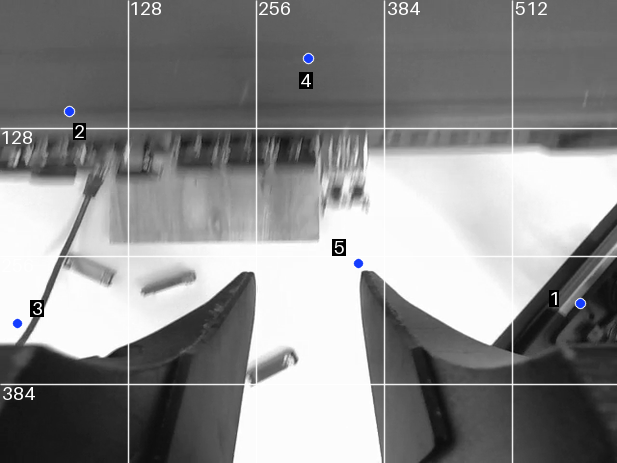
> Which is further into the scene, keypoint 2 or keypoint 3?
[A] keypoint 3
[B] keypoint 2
A
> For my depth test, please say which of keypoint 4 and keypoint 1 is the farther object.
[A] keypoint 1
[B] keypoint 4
A
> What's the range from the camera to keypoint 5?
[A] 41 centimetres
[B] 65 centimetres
A
